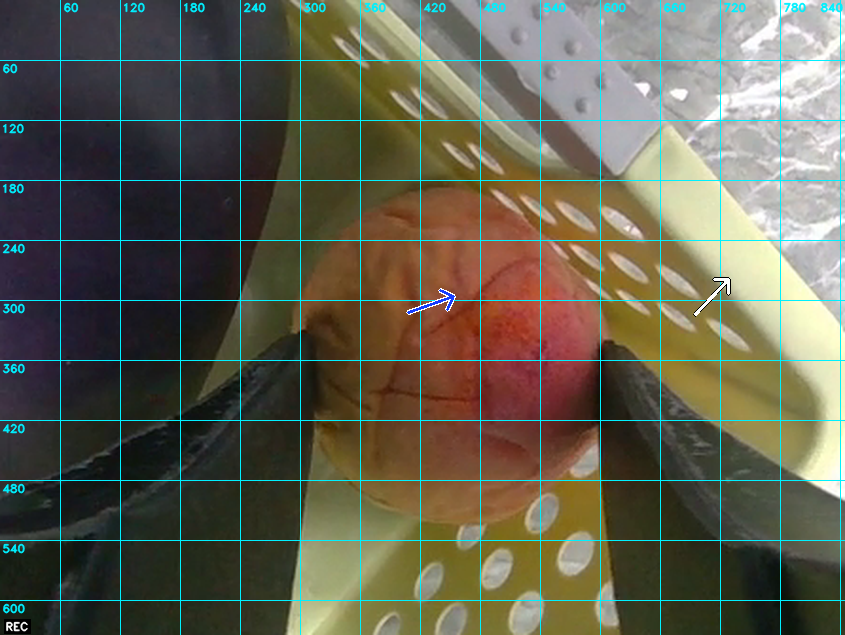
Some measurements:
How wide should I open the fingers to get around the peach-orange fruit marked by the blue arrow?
about 5.6 cm
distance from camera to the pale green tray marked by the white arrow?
about 11.9 cm
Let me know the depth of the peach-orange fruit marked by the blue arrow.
about 13.2 cm
